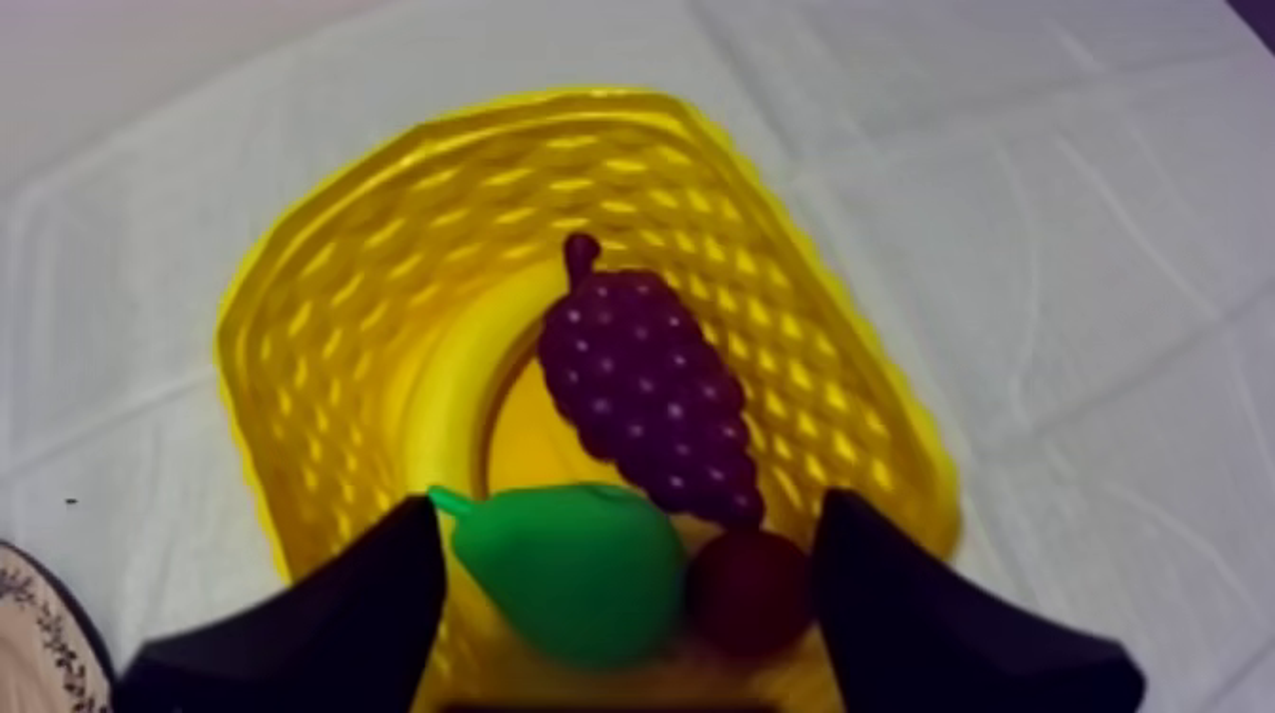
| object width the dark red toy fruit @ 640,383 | 5.8cm |
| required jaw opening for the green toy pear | 6.8cm |
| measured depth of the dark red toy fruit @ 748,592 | 23.6cm |
